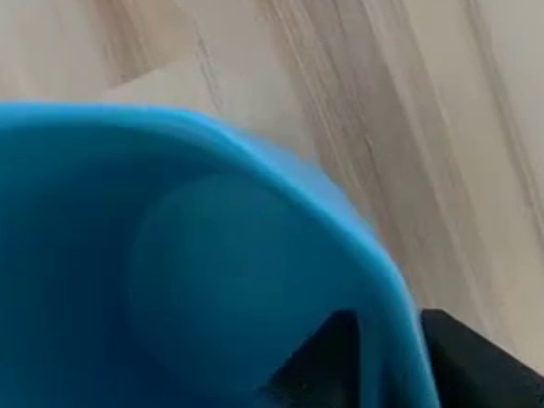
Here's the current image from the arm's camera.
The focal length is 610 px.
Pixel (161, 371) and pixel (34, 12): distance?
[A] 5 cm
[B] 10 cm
B
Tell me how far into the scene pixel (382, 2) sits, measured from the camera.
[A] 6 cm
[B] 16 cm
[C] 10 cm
B
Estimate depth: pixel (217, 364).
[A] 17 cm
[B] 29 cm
A
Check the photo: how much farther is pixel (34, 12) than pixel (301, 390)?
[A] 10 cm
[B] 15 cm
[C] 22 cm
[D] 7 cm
A
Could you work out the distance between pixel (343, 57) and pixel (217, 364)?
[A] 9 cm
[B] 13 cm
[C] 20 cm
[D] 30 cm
A
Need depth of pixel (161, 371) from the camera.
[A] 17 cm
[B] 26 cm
A
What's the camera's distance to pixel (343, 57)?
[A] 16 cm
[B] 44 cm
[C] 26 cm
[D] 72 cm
A
